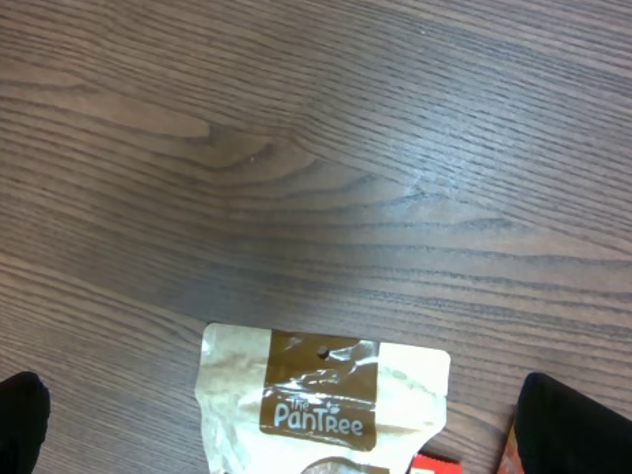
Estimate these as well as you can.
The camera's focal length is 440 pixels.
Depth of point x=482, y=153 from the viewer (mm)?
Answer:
266 mm.
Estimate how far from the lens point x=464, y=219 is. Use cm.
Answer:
27.2 cm.
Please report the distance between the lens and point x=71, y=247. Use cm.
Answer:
27.7 cm.
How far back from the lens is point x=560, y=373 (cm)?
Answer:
28.8 cm.
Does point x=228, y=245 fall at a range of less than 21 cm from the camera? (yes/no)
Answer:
No.
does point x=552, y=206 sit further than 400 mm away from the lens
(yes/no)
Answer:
No.
